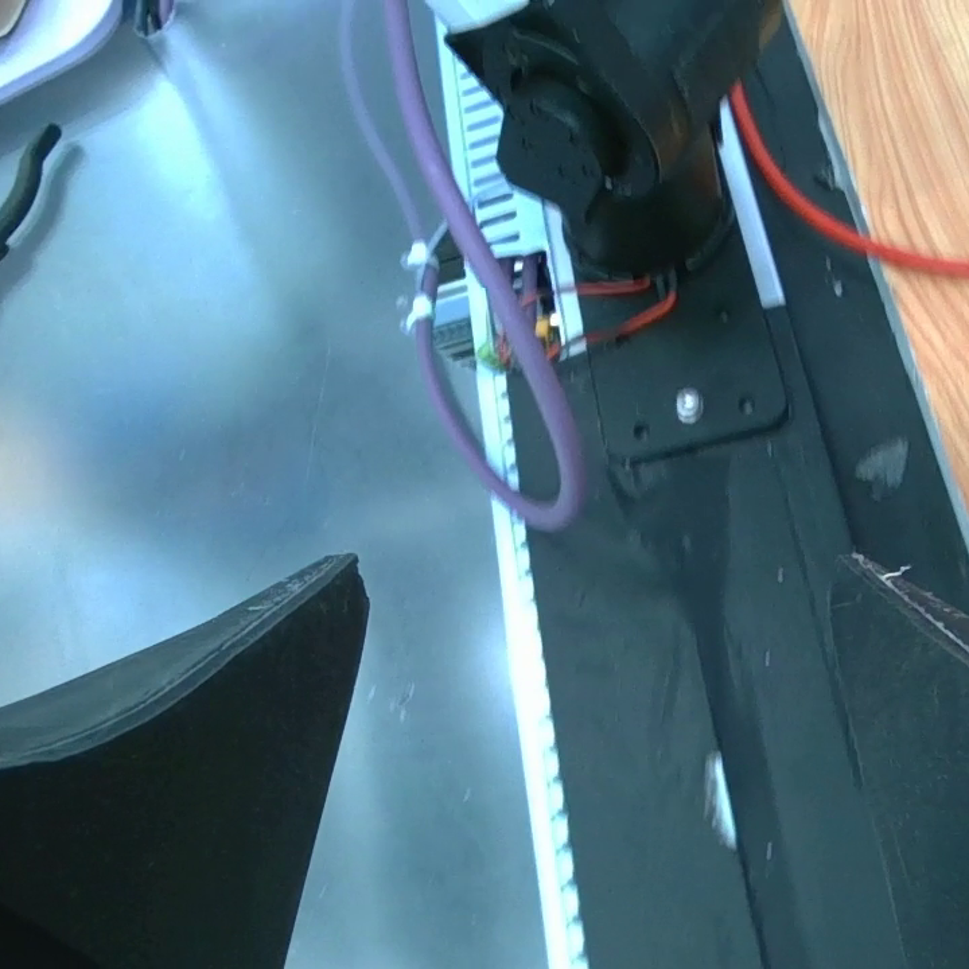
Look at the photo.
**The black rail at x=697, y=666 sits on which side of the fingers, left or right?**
Right

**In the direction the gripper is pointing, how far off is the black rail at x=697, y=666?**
6.0 cm

